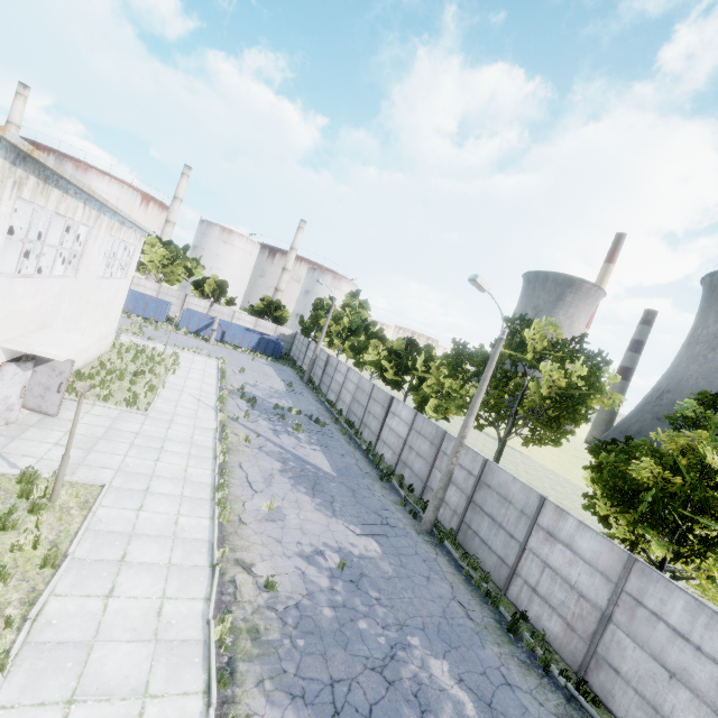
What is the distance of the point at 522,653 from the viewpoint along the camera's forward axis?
32.9 feet

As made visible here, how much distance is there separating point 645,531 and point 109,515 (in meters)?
14.8

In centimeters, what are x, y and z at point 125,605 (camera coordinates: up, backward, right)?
(-497, -725, -472)

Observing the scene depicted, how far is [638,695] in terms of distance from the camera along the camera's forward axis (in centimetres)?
872

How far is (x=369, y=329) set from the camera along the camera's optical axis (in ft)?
149

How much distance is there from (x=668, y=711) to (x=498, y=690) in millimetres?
3765

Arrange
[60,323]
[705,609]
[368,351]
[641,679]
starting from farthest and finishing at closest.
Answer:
[368,351] > [60,323] > [641,679] > [705,609]

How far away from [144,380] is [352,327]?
75.7 ft

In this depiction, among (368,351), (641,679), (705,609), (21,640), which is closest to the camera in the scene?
(21,640)

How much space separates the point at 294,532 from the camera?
11641mm

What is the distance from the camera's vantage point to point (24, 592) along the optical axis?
677cm

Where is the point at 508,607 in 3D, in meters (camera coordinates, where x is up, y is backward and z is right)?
(-8.23, -11.89, 4.96)

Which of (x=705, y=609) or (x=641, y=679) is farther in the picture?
(x=641, y=679)

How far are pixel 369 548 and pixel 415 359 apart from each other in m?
20.8

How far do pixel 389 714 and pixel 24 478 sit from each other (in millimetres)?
10400

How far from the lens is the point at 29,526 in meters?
8.22

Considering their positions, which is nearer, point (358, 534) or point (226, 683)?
point (226, 683)

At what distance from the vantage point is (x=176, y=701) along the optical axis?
19.6 ft

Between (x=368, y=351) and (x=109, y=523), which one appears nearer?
(x=109, y=523)

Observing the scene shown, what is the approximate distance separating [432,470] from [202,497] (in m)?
10.6

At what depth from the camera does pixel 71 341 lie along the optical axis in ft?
40.5

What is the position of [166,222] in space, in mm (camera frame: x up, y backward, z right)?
(26626, -70125, -37583)

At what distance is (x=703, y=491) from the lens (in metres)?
9.61
